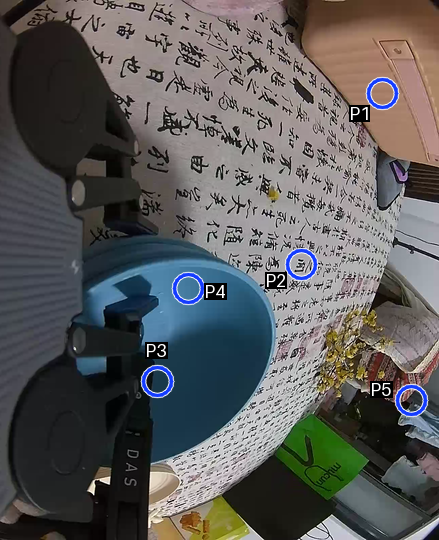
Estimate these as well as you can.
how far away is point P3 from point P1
About 0.388 m
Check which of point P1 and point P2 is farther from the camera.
Point P2
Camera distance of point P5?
About 1.359 m
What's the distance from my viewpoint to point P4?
About 0.162 m
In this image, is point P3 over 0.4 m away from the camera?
No
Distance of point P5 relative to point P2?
About 2.106 m
